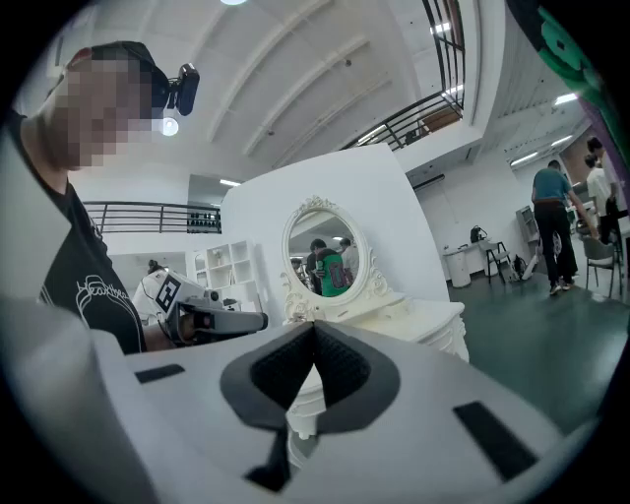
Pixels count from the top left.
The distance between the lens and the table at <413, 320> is 594 mm.
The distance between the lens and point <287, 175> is 1846 mm.
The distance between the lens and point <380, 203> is 1120 mm.
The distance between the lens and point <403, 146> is 2329 mm.
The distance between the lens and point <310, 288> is 873 mm.
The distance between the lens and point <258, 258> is 2184 mm.
